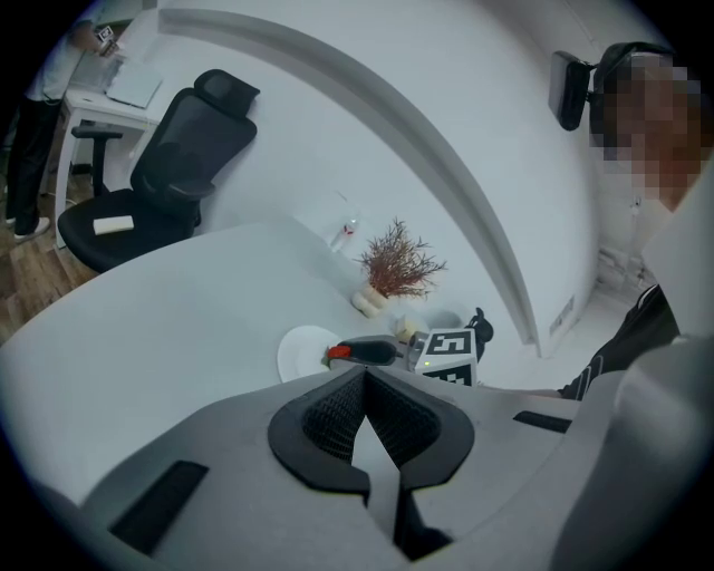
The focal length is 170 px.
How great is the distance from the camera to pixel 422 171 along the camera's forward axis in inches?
28.67

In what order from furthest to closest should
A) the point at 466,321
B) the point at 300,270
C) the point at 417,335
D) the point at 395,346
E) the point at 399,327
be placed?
the point at 466,321 → the point at 399,327 → the point at 300,270 → the point at 395,346 → the point at 417,335

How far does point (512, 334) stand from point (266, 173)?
8.029 feet

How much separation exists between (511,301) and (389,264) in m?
1.465

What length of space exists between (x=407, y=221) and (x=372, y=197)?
22.2 cm

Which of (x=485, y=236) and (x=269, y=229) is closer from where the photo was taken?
(x=269, y=229)

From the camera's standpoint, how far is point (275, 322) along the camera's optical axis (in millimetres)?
231

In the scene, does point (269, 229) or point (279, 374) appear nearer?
point (279, 374)

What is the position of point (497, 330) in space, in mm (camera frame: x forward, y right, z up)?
(1318, 1300, -435)

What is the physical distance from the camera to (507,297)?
115.3 cm

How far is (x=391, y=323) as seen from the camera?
577mm

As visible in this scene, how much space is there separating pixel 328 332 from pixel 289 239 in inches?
14.94

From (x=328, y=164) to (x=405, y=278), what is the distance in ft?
2.150

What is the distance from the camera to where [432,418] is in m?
0.052

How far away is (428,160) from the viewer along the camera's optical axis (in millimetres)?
704

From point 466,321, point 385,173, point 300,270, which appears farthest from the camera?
point 466,321

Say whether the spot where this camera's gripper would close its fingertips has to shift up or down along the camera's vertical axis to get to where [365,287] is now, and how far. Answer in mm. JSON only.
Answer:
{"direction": "up", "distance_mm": 48}

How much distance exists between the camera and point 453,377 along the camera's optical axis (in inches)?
5.90

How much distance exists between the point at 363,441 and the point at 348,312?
29.0 cm

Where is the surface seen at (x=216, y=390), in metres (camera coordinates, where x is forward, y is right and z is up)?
(0.111, -0.131, -0.097)

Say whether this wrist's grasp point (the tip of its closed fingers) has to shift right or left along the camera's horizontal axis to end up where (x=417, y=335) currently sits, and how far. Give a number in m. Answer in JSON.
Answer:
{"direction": "right", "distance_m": 0.071}

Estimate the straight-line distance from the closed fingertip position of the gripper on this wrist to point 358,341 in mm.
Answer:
160

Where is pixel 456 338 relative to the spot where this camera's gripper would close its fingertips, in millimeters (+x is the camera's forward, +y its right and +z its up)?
(76, 110, -12)

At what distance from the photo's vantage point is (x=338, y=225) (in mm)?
813

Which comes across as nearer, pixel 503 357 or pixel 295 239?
pixel 295 239

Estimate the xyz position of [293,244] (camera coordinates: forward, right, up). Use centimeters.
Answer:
(51.6, -21.5, 13.1)

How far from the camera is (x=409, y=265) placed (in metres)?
0.434
